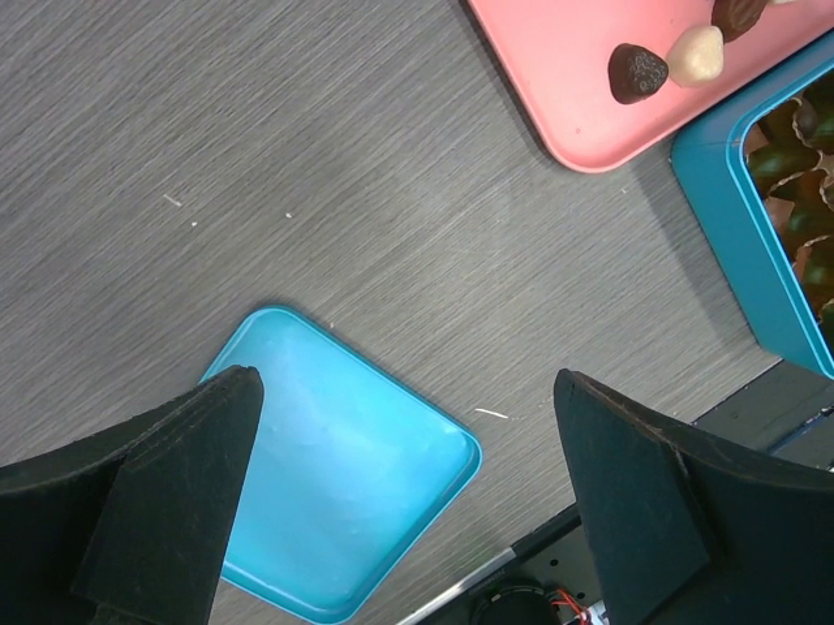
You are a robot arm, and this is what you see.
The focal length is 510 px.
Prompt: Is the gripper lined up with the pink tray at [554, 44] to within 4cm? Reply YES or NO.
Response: NO

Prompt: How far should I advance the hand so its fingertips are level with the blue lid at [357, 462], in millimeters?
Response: 65mm

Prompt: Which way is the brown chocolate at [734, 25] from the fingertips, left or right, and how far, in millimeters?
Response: 186mm to the right

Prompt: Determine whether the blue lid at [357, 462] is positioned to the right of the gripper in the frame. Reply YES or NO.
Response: NO

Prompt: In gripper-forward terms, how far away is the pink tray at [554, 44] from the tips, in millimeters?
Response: 225mm

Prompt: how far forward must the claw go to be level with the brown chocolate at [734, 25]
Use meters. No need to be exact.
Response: 0.23m

